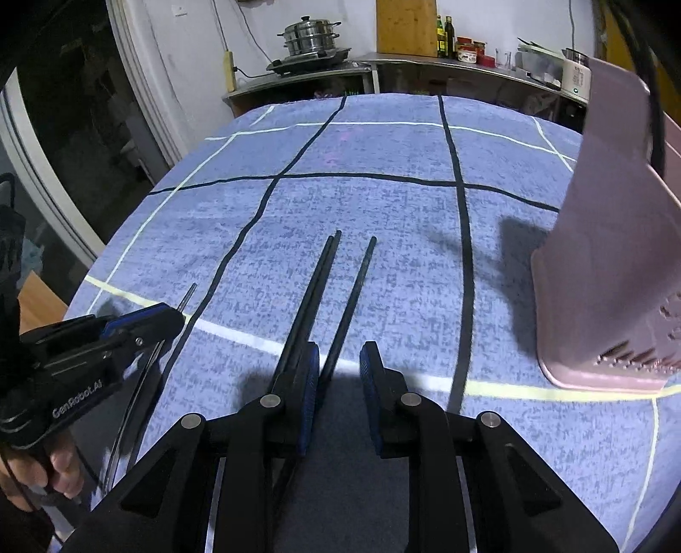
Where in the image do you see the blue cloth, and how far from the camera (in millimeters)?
(383,204), 188 millimeters

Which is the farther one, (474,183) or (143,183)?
(143,183)

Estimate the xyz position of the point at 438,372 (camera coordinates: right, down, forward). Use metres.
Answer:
(0.047, 0.041, 0.113)

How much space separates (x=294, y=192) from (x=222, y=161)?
16.5 centimetres

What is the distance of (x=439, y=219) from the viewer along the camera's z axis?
0.558ft

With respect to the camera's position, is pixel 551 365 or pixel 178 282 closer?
pixel 551 365

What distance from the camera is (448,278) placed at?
142 millimetres

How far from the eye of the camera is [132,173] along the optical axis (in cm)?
218.6

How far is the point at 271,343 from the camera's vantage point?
5.44 inches

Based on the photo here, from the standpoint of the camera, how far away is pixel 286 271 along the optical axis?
0.165 metres

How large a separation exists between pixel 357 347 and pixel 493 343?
7.1cm

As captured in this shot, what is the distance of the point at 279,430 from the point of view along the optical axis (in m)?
0.068

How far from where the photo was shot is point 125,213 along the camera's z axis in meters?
1.835

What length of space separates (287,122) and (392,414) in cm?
41.3

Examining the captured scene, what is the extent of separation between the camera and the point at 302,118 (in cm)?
34.5

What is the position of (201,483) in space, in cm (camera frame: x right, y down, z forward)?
(-3.7, 5.3, 4.8)

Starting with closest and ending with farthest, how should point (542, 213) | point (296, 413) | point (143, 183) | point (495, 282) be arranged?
1. point (296, 413)
2. point (495, 282)
3. point (542, 213)
4. point (143, 183)

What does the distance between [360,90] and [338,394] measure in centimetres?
119.2

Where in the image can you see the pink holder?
[613, 272]
